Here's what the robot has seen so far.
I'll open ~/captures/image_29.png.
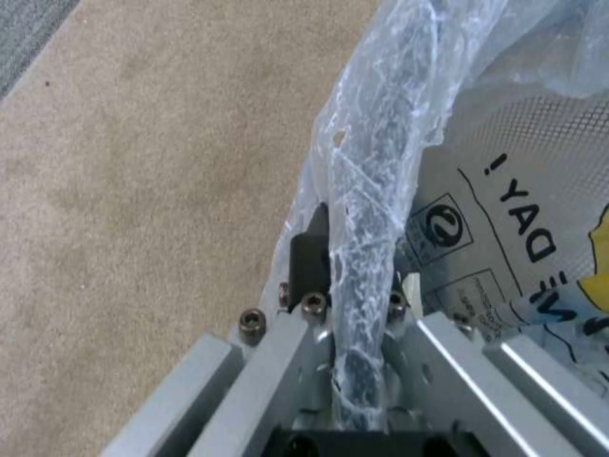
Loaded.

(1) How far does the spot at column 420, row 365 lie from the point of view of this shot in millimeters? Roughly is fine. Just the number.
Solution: 91
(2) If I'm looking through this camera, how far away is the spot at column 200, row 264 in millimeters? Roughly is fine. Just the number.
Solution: 389
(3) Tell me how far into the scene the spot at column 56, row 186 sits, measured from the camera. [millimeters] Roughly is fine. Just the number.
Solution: 415
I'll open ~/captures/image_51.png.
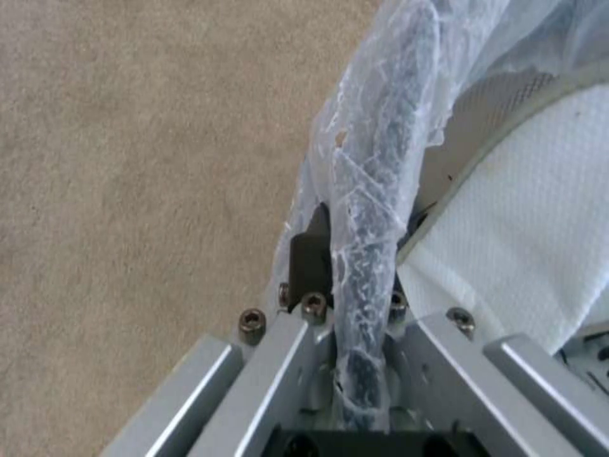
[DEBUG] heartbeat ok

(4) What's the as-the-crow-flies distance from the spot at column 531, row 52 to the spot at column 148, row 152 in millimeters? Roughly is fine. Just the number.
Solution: 418
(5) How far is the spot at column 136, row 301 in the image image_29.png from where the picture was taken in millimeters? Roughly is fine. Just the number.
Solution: 383
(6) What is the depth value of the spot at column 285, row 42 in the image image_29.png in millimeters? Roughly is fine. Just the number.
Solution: 445
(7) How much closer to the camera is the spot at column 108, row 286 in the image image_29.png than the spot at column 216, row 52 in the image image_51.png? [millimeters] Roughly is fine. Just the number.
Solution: 94
